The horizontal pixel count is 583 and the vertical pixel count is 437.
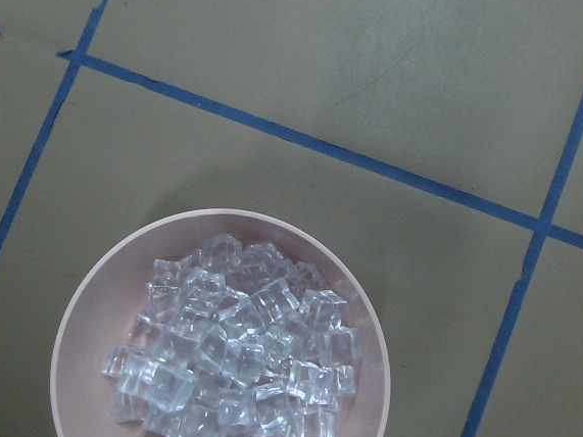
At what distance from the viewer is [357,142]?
0.386 m

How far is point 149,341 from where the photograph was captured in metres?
0.333

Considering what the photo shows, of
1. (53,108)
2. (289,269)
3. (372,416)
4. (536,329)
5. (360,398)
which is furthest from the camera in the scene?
(53,108)

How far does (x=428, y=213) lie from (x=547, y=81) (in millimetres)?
145

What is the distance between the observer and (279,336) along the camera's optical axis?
0.322 meters

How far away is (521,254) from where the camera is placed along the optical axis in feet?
1.224

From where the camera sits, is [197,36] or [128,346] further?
[197,36]

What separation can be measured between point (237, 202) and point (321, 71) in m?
0.128

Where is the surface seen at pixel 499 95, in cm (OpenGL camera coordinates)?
(16.8, 10.0, -38.5)

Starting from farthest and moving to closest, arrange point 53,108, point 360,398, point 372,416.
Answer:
point 53,108, point 360,398, point 372,416

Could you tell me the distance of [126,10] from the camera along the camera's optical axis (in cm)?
40.3

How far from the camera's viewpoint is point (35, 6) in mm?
406

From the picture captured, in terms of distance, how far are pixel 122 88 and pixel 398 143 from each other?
0.235m

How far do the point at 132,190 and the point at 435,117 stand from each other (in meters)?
0.255

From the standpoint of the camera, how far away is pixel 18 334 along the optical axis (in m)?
0.383

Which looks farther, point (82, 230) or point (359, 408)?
point (82, 230)

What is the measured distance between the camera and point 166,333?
1.046 ft

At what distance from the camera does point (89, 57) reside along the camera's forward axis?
0.400 meters

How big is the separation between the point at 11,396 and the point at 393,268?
326 millimetres

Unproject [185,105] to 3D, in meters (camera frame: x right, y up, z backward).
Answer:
(-0.089, 0.094, -0.394)

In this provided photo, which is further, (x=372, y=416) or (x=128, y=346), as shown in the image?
(x=128, y=346)

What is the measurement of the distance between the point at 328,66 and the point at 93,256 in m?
0.249

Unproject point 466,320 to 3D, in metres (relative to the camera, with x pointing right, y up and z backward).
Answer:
(0.136, -0.079, -0.370)
